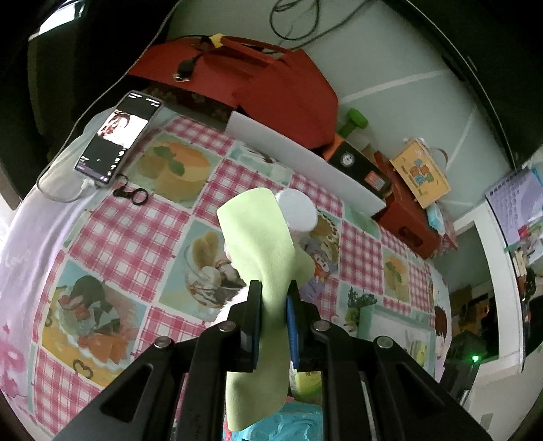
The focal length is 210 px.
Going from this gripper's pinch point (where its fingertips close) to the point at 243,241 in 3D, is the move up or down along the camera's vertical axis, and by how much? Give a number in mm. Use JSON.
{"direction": "up", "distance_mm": 30}

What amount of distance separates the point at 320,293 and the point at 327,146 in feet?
0.95

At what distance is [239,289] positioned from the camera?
24.4cm

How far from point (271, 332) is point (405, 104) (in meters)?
0.72

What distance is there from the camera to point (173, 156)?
10.87 inches

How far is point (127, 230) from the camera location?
0.20 meters

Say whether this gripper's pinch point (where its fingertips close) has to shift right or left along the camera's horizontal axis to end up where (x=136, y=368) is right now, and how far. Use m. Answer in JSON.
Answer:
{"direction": "left", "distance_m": 0.047}

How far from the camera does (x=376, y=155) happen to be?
61.2 centimetres

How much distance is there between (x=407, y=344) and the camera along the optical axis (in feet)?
1.07

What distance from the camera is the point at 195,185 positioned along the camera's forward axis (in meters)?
0.28

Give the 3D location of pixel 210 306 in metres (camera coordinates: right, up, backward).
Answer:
(-0.068, -0.083, -0.218)

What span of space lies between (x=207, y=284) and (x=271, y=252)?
0.15m

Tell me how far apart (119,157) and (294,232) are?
0.817ft

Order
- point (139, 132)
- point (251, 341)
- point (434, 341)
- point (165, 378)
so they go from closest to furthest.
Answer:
1. point (165, 378)
2. point (251, 341)
3. point (139, 132)
4. point (434, 341)

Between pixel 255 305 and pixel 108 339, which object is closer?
pixel 255 305

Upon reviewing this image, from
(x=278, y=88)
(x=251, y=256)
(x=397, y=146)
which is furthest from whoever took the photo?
(x=397, y=146)

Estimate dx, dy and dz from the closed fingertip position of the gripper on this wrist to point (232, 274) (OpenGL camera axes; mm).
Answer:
(-46, -16, -119)

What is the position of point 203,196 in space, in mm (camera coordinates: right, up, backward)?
(-93, 51, -274)

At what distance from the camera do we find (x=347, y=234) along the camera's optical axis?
37.6cm

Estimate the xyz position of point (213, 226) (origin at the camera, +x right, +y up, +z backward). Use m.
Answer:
(-0.074, 0.009, -0.263)

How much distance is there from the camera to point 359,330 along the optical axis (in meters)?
0.28

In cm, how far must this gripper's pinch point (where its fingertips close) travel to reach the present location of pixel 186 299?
12.7

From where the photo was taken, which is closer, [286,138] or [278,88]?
[278,88]

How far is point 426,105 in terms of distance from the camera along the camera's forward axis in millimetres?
431

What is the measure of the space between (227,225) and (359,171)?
0.37 metres

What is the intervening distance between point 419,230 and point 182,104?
31.08 inches

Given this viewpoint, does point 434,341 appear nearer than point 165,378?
No
